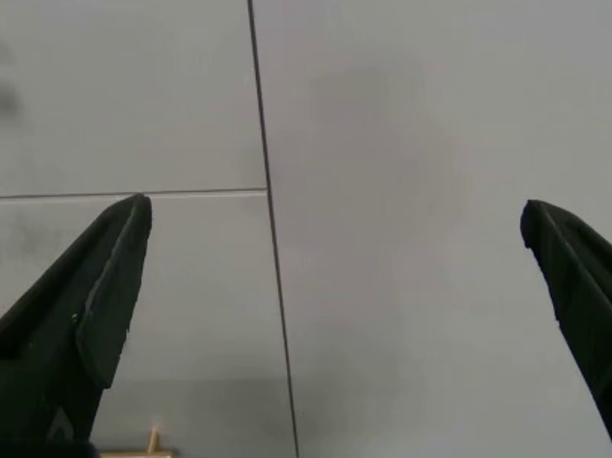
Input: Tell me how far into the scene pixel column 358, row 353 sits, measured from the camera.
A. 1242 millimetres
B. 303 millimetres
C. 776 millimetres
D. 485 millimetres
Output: D.
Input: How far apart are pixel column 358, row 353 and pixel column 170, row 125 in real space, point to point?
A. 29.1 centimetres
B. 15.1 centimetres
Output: A.
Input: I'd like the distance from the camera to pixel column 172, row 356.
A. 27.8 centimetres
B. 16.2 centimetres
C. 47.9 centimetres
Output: C.
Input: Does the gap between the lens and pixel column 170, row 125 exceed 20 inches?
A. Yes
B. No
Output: B.
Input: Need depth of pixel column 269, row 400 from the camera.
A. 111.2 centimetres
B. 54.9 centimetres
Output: B.
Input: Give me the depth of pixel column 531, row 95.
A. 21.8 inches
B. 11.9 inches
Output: B.
